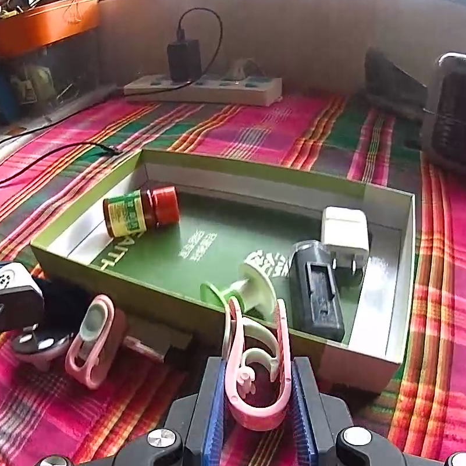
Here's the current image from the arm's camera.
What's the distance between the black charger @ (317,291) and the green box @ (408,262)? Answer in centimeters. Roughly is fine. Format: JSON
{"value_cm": 6}

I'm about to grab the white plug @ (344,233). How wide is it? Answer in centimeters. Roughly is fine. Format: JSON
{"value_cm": 3}

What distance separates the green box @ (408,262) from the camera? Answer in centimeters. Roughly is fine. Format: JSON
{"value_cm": 21}

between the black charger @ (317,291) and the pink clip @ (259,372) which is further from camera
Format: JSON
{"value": "black charger"}

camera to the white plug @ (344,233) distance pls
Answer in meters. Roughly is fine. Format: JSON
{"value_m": 0.23}

